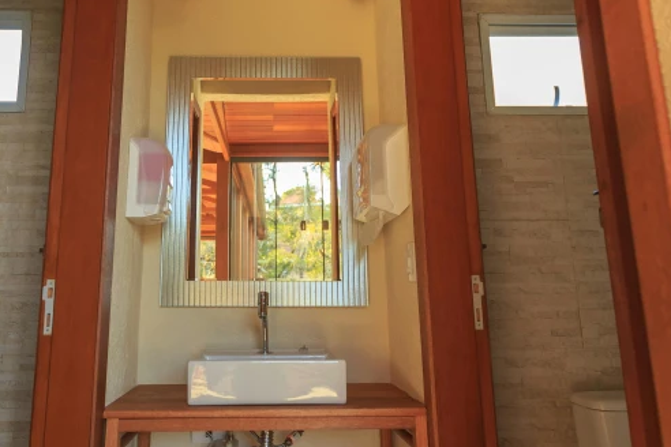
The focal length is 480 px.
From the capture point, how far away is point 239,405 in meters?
1.43

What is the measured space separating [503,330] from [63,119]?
1.71 meters

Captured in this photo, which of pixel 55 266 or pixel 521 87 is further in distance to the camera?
pixel 521 87

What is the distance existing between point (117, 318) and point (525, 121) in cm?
174

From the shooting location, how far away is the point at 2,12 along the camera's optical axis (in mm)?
1853

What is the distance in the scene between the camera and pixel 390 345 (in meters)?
1.97

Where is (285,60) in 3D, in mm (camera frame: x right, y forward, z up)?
(-230, 2083, 726)

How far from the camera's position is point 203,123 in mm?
2038

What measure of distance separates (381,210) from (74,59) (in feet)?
3.76

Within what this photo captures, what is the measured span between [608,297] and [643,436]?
1.47m

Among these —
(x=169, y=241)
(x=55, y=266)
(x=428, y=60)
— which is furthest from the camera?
(x=169, y=241)

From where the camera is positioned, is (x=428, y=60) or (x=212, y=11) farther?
(x=212, y=11)

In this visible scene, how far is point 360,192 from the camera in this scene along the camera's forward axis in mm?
1834

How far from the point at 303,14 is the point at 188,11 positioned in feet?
1.70

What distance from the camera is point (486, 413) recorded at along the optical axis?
1.45 metres

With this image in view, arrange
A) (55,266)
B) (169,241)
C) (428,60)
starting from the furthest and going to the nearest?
(169,241) > (428,60) > (55,266)

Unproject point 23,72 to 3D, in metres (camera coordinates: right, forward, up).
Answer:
(-1.32, 1.83, 0.64)

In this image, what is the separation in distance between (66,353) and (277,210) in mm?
1033

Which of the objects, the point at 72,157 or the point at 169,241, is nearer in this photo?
the point at 72,157

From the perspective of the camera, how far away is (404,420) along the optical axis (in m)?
1.46

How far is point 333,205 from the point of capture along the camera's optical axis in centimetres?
208

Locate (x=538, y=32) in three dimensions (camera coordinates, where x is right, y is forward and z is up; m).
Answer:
(0.84, 2.14, 0.82)

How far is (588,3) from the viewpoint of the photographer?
733 millimetres
